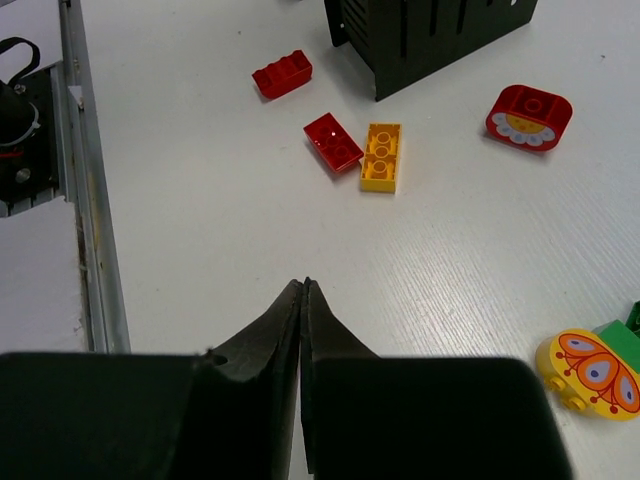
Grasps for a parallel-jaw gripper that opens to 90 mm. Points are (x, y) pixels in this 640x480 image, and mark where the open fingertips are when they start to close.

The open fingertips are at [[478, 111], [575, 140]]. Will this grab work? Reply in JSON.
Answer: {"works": true}

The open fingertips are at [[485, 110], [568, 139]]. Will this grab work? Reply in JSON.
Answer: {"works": true}

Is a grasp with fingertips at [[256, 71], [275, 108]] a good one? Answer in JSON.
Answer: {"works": true}

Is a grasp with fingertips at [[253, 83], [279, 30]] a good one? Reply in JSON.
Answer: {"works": false, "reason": "finger_hits_object"}

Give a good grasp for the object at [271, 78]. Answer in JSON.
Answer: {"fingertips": [[253, 100], [317, 63]]}

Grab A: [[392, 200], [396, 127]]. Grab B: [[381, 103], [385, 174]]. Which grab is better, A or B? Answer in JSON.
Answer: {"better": "A", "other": "blocked"}

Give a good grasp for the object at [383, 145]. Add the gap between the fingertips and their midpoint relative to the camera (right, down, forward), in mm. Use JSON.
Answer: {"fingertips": [[341, 186], [366, 127]], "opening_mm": 71, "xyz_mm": [34, -88, 388]}

